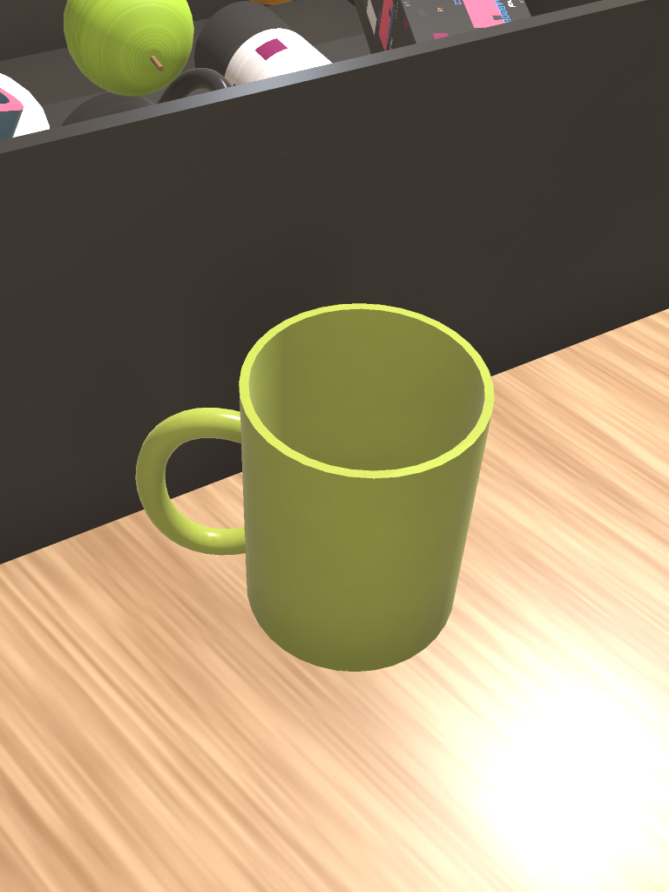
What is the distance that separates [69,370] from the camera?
1.190 feet

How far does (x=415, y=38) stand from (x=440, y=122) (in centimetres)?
14.5

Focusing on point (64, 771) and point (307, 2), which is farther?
point (307, 2)

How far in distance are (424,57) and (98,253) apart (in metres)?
0.127

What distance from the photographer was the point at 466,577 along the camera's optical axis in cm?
41.3

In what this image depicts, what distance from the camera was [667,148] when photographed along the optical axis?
44.9 centimetres

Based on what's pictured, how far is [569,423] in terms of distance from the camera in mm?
474

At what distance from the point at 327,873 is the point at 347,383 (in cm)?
16.6

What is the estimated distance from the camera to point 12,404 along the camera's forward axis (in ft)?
1.180

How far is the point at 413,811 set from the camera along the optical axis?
346 mm

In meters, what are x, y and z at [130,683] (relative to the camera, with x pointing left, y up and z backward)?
(0.073, -0.084, -0.375)

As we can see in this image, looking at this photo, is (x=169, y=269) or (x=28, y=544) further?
(x=28, y=544)

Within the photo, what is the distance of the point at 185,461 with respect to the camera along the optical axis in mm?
424

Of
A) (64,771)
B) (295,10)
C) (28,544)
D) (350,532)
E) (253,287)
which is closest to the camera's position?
(350,532)

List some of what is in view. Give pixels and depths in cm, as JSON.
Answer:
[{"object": "mug", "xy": [334, 527], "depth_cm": 32.4}]

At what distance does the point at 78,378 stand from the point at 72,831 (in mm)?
150

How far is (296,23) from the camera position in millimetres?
737

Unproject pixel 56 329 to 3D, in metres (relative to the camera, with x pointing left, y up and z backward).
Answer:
(0.092, 0.038, -0.348)
